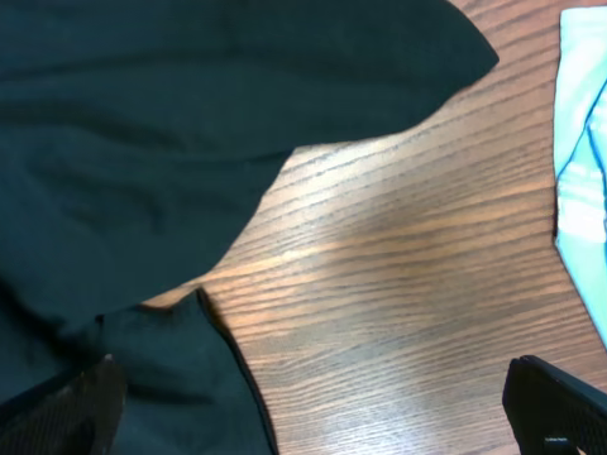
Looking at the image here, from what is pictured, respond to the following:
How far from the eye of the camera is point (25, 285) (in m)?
0.321

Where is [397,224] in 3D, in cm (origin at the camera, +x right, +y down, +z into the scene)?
(6.1, -0.2, 26.4)

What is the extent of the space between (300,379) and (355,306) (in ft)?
0.222

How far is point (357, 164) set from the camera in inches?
10.38

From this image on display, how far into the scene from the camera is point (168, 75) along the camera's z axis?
279mm

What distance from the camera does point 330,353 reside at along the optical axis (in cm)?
28.3

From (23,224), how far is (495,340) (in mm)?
350

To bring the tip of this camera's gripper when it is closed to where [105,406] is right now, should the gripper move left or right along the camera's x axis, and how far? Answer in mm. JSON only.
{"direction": "left", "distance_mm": 45}

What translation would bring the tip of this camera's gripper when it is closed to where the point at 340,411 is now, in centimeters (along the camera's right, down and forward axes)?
(2.4, 9.5, 19.2)

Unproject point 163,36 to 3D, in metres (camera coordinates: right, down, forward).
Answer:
(-0.094, -0.129, 0.277)

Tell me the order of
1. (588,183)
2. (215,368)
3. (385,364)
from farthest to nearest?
(215,368) > (385,364) > (588,183)

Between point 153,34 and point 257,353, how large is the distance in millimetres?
231

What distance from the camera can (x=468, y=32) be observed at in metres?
0.241

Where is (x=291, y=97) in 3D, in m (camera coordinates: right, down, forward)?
(-0.008, -0.084, 0.265)

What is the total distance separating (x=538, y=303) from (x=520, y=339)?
0.084ft

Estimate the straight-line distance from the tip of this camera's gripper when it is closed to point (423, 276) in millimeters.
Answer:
186

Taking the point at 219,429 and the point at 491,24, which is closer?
the point at 491,24

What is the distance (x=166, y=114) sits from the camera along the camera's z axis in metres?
0.283

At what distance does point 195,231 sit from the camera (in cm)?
28.9

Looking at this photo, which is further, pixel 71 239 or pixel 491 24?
pixel 71 239

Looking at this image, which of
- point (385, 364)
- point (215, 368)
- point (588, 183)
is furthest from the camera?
point (215, 368)

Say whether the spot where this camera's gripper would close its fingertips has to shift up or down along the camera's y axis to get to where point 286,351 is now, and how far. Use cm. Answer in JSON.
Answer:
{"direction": "down", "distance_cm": 5.3}

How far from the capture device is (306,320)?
283mm

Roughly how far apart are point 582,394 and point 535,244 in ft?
0.671

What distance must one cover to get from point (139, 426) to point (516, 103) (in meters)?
0.347

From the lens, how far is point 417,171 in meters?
0.257

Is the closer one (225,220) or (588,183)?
(588,183)
